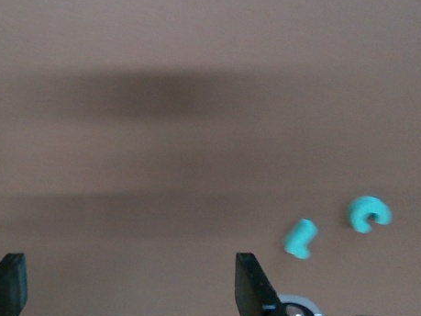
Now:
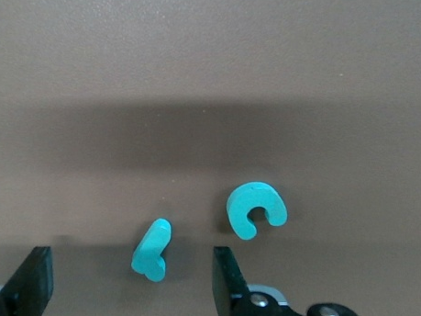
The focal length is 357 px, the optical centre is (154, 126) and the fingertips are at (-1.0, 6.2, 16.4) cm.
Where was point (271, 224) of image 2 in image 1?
[381, 223]
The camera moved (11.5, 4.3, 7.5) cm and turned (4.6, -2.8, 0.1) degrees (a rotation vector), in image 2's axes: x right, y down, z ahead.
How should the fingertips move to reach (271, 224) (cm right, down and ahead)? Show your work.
In image 1: (381, 223)
Lens distortion: small
With the camera's turn undone = (381, 223) rotated by (-4.6, 2.8, -0.1) degrees = (413, 258)
Parallax in x = 413 - 271 = 142 px
Pixels from centre = 413 - 154 = 259 px
Depth = (focal length · move right - pixels from centre · move ahead) / parallax = (357 · 11.5 - 259 · 7.5) / 142 = (4105.5 - 1942.5) / 142 = 2163 / 142 = 15.2 cm
Right of the camera = (x - centre x) · depth / focal length = (271 - 154) · 15.2 / 357 = 5.0 cm
Down from the camera = (y - centre y) · depth / focal length = (224 - 126) · 15.2 / 357 = 4.2 cm
Offset = (right, down, depth) - fingertips = (5.0, 4.2, 15.2) - (-1.0, 6.2, 16.4) = (6.0, -2.0, -1.2) cm
If I closed now, would that point be between the fingertips? no
